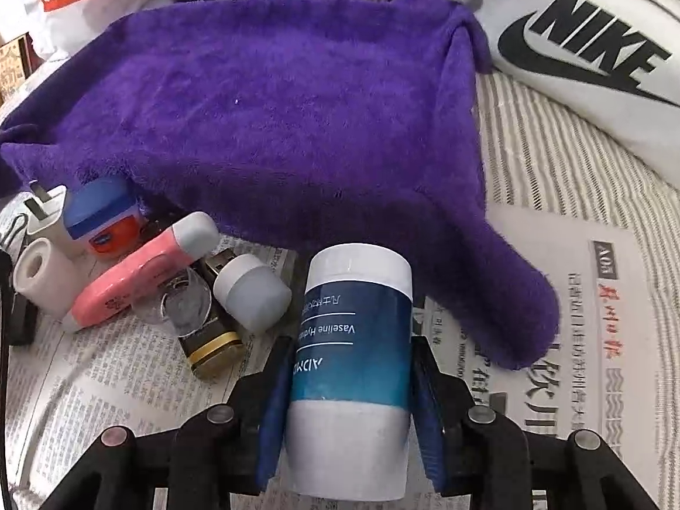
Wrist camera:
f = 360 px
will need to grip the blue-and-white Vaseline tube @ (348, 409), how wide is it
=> around 3.2 centimeters
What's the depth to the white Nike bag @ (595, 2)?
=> around 14.5 centimeters
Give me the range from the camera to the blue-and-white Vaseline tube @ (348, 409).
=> around 8.4 centimeters
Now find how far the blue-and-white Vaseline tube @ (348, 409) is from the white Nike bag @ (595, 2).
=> around 25.8 centimeters
